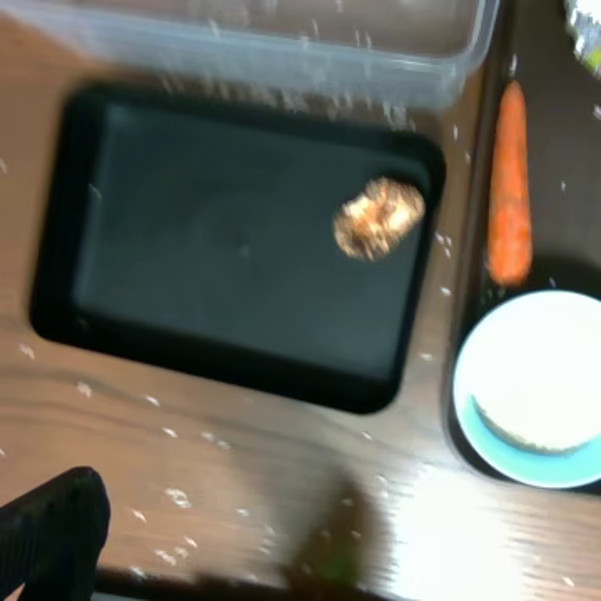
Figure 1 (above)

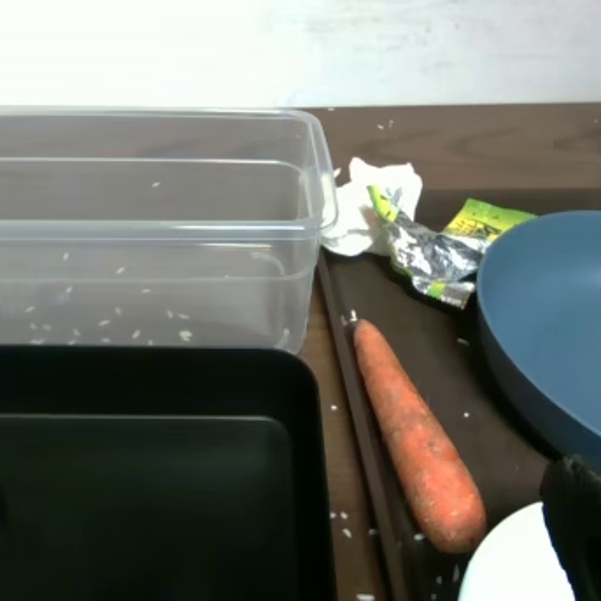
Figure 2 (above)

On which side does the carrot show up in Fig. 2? Right.
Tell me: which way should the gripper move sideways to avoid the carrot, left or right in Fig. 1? Left.
